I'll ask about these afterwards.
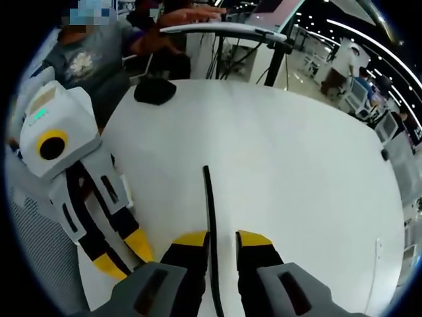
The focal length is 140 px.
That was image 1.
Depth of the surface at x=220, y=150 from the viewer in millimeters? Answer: ~193 mm
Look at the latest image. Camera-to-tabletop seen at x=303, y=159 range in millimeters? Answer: ~204 mm
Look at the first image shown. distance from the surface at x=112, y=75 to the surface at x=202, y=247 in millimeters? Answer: ~562 mm
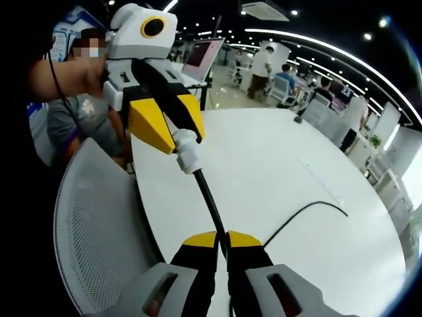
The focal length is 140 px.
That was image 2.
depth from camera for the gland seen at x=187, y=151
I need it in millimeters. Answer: ~98 mm
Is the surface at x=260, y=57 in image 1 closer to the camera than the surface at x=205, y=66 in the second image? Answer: No
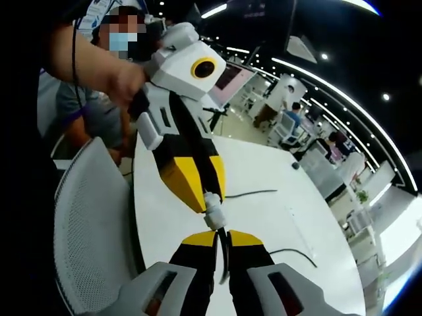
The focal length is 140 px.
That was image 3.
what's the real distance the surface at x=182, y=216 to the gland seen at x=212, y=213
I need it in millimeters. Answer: ~256 mm
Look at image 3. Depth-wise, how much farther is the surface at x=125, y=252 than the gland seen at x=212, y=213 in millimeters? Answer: ~91 mm
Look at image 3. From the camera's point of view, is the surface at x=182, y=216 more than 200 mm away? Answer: Yes
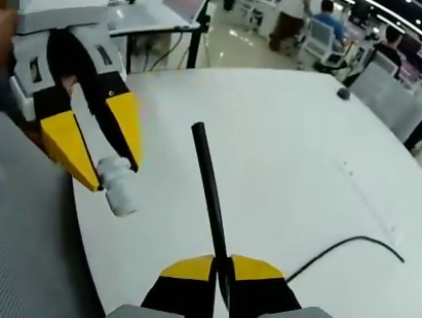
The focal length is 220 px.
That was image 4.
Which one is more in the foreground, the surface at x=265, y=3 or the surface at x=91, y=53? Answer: The surface at x=91, y=53
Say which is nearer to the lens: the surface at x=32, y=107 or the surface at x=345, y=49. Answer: The surface at x=32, y=107
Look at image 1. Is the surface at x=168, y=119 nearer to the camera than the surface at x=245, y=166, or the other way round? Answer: The surface at x=245, y=166
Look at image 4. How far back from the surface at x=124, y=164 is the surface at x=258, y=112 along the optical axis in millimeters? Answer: ~445 mm
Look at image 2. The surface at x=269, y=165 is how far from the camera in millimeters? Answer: ~460 mm
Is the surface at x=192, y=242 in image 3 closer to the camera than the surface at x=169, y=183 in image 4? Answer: Yes
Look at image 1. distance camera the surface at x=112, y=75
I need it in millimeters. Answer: ~310 mm
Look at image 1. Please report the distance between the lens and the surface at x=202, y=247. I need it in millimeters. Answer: ~80 mm
